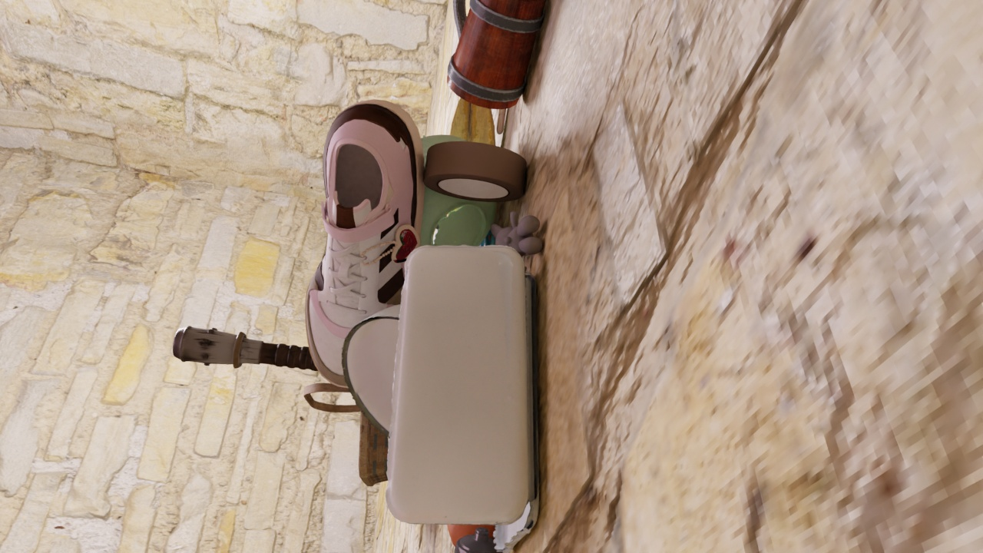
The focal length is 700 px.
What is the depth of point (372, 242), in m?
0.601
